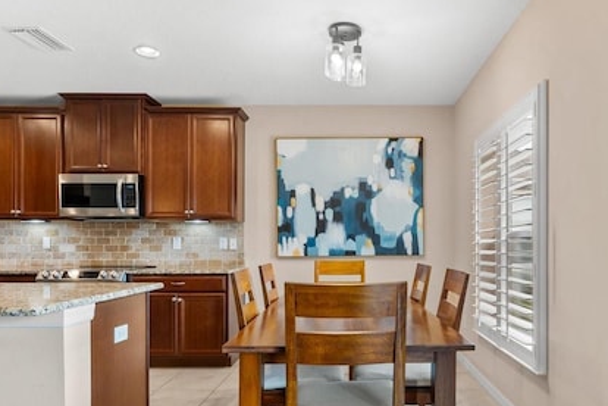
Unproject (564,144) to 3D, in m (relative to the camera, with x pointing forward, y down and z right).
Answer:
(2.25, -0.28, 1.26)

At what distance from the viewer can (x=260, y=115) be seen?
16.4 ft

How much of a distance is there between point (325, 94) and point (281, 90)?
421 millimetres

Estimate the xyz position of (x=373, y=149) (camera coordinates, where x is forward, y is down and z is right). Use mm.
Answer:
(4813, -532, 706)

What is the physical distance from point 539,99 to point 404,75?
162cm

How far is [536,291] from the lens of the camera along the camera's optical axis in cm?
245

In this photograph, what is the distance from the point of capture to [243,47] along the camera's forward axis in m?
3.53

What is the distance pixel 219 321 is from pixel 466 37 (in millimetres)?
3020

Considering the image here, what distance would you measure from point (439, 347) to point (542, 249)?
105 cm

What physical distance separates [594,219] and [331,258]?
9.86 feet

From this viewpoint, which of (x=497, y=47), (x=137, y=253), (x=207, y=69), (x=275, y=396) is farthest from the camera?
(x=137, y=253)

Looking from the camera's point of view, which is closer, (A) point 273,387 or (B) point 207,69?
(A) point 273,387

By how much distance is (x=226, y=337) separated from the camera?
429 centimetres

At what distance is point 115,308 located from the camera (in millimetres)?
2465

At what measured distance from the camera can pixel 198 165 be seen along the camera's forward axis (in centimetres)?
460

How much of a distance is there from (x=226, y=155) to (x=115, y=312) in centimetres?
235

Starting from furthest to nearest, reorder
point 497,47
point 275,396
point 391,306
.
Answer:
1. point 497,47
2. point 275,396
3. point 391,306

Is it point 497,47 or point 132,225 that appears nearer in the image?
point 497,47

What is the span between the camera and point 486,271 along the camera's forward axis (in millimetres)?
3479

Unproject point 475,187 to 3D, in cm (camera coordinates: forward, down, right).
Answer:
(376, -12, 137)

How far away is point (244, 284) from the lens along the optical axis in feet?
8.23

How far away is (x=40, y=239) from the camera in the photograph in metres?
5.07

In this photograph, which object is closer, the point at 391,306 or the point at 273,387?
the point at 391,306
